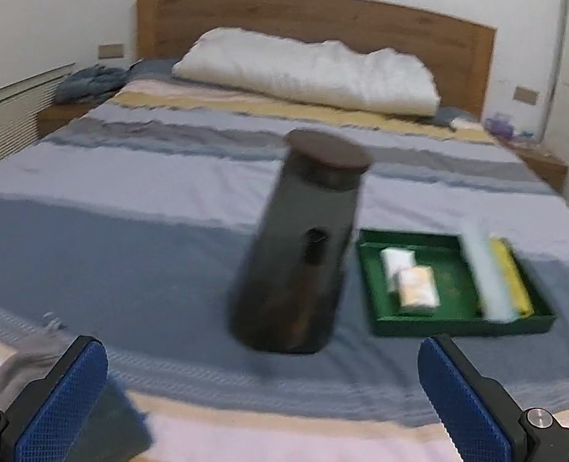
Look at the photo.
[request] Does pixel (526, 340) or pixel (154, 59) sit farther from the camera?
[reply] pixel (154, 59)
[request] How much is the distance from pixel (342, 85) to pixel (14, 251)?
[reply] 1282 millimeters
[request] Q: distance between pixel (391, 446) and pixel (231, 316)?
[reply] 264 millimeters
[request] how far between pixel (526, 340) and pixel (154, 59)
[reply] 1898 millimeters
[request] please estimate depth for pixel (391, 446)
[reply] 359 millimeters
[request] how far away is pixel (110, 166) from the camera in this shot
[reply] 876 millimeters
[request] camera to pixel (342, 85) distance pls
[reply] 1431 millimeters
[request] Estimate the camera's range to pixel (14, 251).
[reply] 561 millimeters
